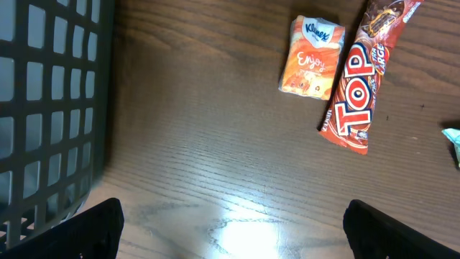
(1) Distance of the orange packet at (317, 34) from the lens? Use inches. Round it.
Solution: Close to 9 inches.
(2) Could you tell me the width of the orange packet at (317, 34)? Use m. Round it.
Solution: Somewhere near 0.05 metres.
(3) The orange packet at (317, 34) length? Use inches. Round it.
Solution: About 3 inches.
